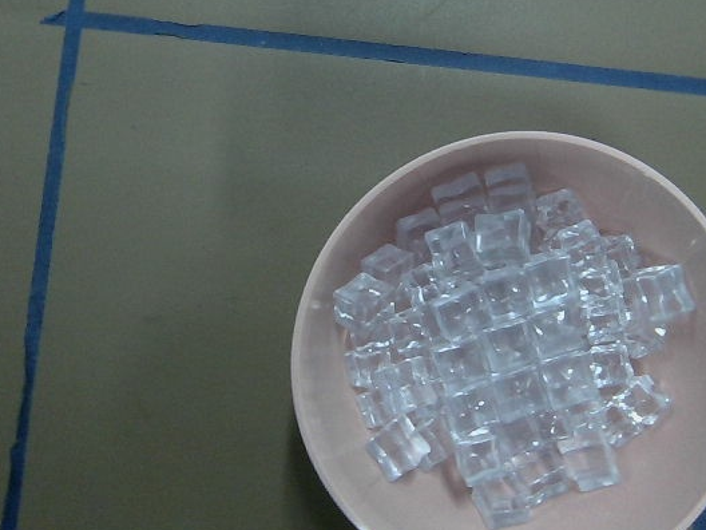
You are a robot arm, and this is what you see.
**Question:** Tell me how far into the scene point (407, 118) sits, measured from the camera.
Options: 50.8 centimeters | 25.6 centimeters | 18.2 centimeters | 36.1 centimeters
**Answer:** 36.1 centimeters

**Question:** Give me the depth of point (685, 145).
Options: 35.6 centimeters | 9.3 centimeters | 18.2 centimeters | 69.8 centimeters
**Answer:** 35.6 centimeters

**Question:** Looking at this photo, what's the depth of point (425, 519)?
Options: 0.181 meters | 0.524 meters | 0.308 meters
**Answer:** 0.308 meters

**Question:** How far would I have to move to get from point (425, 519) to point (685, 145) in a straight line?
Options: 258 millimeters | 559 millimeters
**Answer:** 258 millimeters

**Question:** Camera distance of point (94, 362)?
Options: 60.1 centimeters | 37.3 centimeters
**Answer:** 37.3 centimeters

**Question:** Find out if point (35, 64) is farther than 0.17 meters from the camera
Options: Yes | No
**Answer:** Yes

